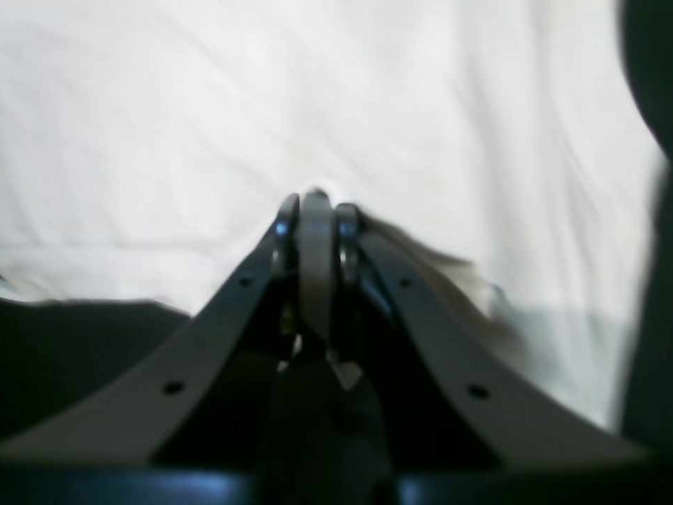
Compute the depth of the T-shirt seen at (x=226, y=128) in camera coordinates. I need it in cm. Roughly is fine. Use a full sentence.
In this image, the depth of the T-shirt seen at (x=226, y=128) is roughly 25 cm.
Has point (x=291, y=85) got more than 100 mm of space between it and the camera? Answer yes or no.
Yes.
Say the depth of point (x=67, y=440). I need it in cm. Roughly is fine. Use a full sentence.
Point (x=67, y=440) has a depth from the camera of 5 cm.
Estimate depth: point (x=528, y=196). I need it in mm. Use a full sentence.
Seen from the camera, point (x=528, y=196) lies at a depth of 177 mm.
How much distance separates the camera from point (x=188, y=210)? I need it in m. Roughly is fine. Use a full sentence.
Point (x=188, y=210) has a depth from the camera of 0.26 m.
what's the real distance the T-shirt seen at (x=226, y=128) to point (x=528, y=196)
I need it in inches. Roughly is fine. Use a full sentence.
The distance separating the T-shirt seen at (x=226, y=128) and point (x=528, y=196) is roughly 7 in.
